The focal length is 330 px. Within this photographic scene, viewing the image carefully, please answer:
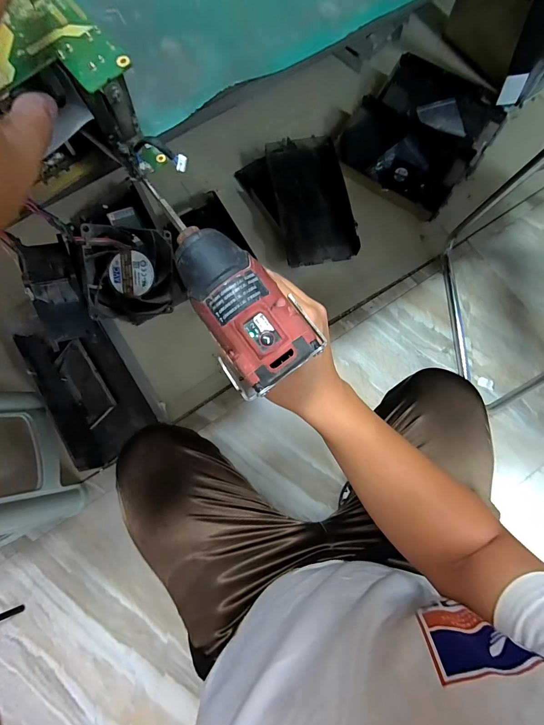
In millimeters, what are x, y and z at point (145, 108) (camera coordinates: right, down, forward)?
(-101, -203, 266)

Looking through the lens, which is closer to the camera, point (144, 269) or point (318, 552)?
point (144, 269)

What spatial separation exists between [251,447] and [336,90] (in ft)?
4.166

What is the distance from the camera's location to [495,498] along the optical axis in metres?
0.930

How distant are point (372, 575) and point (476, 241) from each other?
1.017 m

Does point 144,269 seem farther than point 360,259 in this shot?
No

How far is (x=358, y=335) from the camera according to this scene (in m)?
0.981

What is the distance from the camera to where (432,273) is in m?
1.017

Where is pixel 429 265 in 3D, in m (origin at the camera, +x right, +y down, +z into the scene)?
(0.485, -0.297, 1.023)

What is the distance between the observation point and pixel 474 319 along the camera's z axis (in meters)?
0.983

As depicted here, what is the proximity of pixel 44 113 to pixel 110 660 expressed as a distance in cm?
111.3

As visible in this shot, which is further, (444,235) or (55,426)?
(444,235)

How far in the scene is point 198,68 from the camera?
0.268m

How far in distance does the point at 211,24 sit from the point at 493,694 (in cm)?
52.0

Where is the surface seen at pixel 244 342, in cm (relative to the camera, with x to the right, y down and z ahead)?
(-1.7, -1.2, 20.6)

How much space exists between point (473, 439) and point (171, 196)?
111.2cm

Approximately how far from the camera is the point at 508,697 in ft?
0.631

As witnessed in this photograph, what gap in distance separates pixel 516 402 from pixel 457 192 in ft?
2.167

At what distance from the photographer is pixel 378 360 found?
96.8cm

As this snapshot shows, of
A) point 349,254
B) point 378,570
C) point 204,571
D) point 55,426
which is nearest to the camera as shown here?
point 378,570

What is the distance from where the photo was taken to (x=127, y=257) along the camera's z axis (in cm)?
29.9

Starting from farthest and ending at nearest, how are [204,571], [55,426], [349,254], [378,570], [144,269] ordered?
[349,254] > [55,426] > [204,571] > [378,570] > [144,269]

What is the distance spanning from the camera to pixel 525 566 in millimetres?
268
